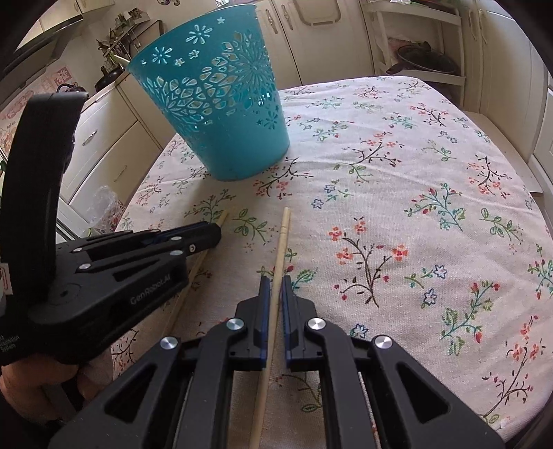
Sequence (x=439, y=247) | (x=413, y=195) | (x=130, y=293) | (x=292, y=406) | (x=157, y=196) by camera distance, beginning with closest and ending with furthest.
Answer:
(x=130, y=293)
(x=292, y=406)
(x=439, y=247)
(x=413, y=195)
(x=157, y=196)

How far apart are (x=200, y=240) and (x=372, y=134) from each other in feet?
0.640

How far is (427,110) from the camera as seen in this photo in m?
0.188

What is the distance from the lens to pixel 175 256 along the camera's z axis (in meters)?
0.096

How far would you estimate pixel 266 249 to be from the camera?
0.494 ft

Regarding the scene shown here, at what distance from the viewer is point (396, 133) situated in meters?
0.181

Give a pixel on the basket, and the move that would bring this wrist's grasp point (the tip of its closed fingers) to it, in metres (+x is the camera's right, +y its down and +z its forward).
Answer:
[214,104], offset (-0.049, -0.135, 0.009)

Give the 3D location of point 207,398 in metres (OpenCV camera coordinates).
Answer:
(-0.018, 0.044, 0.041)

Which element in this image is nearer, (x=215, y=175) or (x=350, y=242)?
(x=350, y=242)

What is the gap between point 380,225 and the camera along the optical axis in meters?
0.132

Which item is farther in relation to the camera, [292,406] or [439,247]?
[439,247]

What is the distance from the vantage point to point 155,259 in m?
0.090

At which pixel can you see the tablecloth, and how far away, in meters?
(432, 225), 0.117 meters

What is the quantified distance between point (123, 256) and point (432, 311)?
0.538 ft

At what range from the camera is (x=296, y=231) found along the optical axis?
0.152m

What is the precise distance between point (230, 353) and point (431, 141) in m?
0.238

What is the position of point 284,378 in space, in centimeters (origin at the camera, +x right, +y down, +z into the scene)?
(0.4, 7.9, 9.6)

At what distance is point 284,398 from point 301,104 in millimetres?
338

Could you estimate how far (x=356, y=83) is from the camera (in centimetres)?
27.7
